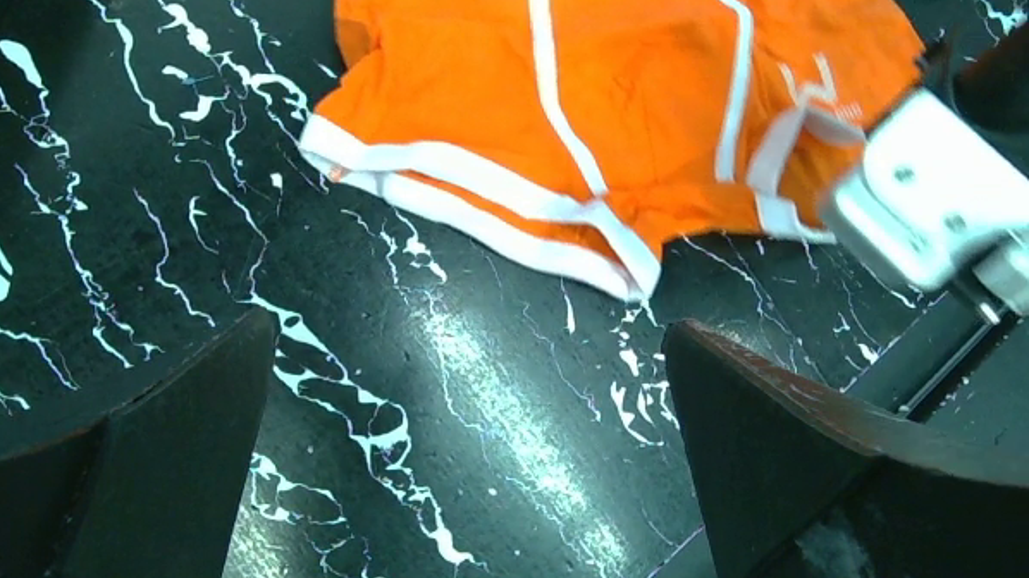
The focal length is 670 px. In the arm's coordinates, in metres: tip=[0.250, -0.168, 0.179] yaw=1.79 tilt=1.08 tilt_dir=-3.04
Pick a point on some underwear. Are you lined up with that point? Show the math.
Underwear: pixel (591, 78)
Where the gripper would land if lowered vertically: (394, 362)
Gap right in the image ≈ 0.094 m
Gap up in the image ≈ 0.146 m
Image right, in the arm's axes = (cos(yaw), sin(yaw)) = (cos(1.79), sin(1.79)) = (-0.217, 0.976)
Image up, in the arm's axes = (-sin(yaw), cos(yaw)) = (-0.976, -0.217)
Move = gap right · image right + gap up · image up = 0.094 · (-0.217, 0.976) + 0.146 · (-0.976, -0.217) = (-0.163, 0.060) m
Goal = tip + move = (0.250, -0.168) + (-0.163, 0.060) = (0.087, -0.108) m
Distance to move = √((-0.163)² + 0.060²) = 0.174 m
Lined up (within 0.02 m)? 0.174 ≥ 0.02, so no
